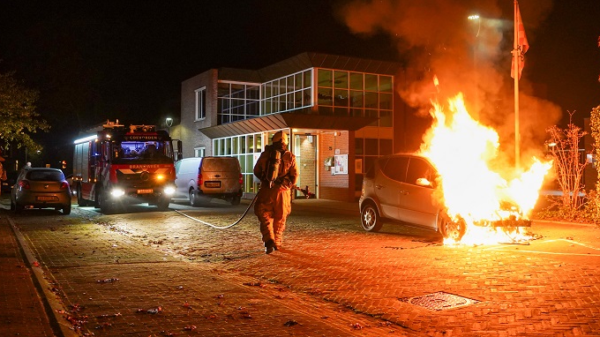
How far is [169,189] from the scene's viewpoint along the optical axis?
21574mm

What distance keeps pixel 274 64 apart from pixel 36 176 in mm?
16555

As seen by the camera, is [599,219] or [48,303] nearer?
[48,303]

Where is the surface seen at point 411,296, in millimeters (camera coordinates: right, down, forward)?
(1434, 1643, 7604)

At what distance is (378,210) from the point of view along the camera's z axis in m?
14.0

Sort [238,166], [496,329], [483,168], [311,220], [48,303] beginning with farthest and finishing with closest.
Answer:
[238,166]
[311,220]
[483,168]
[48,303]
[496,329]

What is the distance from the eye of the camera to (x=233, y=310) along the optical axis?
6.96 meters

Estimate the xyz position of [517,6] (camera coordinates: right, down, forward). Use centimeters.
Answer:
(589, -439, 1562)

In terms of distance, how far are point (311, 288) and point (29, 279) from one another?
3942 millimetres

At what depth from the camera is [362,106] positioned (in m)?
32.2

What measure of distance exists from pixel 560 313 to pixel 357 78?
26347 millimetres

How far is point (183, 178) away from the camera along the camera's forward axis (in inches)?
1050

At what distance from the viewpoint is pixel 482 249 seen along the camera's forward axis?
11.4m

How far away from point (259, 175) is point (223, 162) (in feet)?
46.6

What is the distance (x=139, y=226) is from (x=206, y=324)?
1112cm

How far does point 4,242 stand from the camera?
12.8m

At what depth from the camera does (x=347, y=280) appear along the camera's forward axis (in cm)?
880

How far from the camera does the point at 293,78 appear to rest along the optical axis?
33.4 m

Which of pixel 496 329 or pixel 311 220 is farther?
pixel 311 220

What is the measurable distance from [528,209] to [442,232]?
2303mm

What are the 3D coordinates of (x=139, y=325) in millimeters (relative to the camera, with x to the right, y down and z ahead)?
(-1656, 1634, 6396)

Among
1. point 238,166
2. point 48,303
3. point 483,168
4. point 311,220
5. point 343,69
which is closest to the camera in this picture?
point 48,303

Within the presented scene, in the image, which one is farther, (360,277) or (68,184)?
(68,184)
